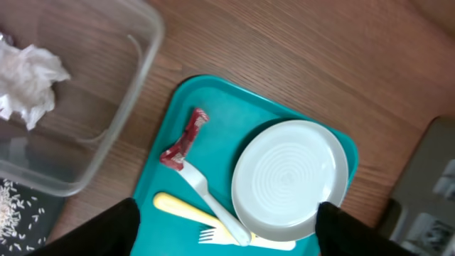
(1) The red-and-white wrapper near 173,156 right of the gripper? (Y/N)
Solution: N
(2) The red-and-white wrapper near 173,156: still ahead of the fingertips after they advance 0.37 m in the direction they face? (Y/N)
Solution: N
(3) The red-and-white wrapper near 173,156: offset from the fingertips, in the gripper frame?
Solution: 0.070 m to the left, 0.089 m down, 0.178 m forward
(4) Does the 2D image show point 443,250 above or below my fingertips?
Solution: below
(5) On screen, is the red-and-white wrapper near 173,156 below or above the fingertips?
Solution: above
